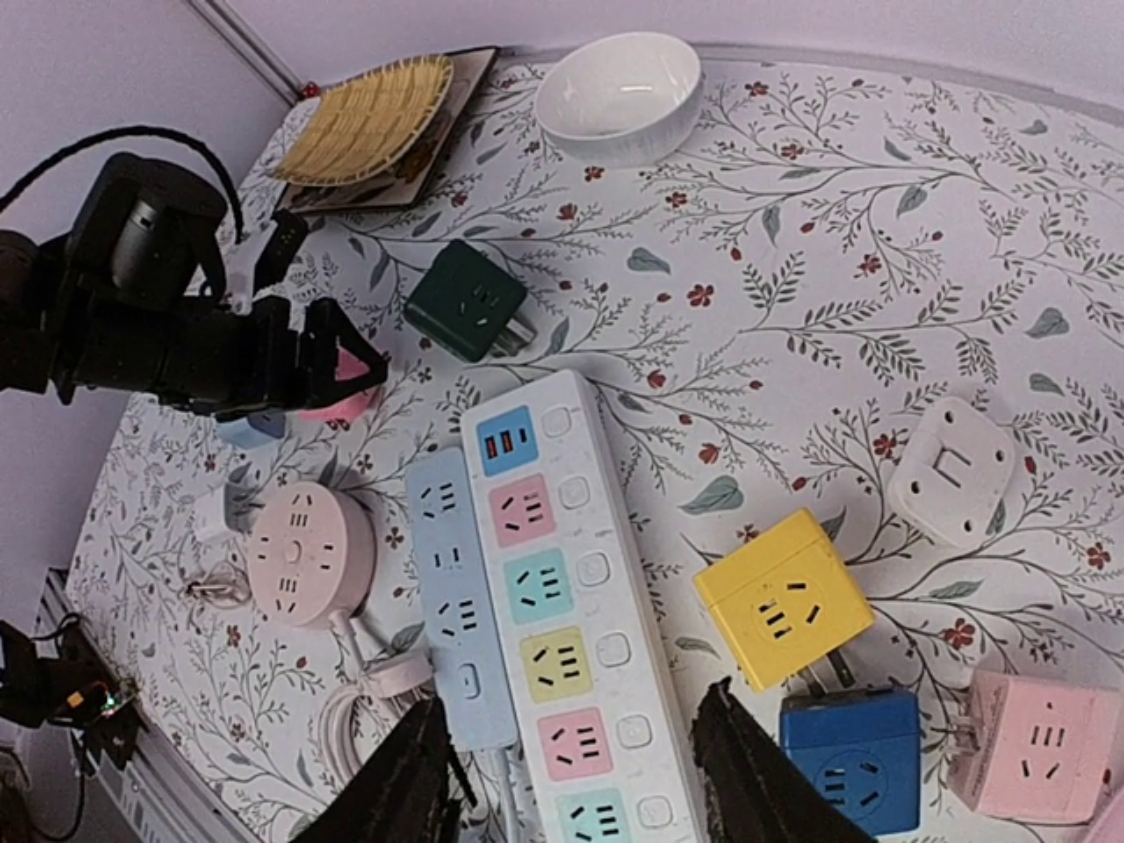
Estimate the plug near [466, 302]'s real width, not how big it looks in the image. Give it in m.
0.057 metres
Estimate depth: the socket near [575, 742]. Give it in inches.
10.4 inches
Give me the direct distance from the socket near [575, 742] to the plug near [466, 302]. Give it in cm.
24.8 centimetres
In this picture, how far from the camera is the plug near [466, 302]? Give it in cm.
34.6 centimetres
